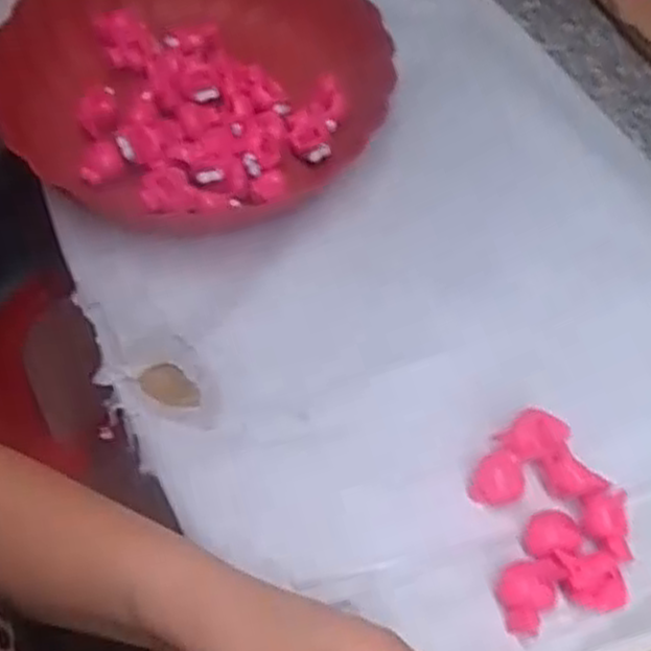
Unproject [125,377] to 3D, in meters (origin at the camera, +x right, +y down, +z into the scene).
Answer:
(-0.110, 0.029, 0.459)

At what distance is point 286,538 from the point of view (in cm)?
40.5

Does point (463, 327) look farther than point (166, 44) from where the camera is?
No

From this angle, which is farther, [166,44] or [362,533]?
[166,44]

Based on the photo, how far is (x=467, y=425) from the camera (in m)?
0.43

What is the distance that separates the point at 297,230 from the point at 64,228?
14.6cm

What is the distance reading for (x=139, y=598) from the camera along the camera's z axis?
337 millimetres

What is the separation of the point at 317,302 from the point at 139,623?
19.6 centimetres

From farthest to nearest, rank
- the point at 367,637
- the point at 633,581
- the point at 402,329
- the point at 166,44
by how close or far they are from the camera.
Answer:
1. the point at 166,44
2. the point at 402,329
3. the point at 633,581
4. the point at 367,637

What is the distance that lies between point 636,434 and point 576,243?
11.5cm

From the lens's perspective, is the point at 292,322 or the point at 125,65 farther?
the point at 125,65

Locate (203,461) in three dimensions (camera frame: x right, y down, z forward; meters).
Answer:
(-0.063, 0.070, 0.430)

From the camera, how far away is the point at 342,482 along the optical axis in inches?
16.51

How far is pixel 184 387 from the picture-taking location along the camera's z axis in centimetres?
45.1

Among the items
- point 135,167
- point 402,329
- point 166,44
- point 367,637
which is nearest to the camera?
point 367,637

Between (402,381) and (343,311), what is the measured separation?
51 mm

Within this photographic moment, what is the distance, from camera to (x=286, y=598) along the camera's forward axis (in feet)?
1.09

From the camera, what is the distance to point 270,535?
0.41 m

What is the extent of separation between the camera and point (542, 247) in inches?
18.94

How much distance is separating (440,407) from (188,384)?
136mm

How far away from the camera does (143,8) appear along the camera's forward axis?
0.59 m

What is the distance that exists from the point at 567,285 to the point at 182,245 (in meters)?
0.23

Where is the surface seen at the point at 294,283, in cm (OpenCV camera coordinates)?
(-1.8, -2.4, 47.5)
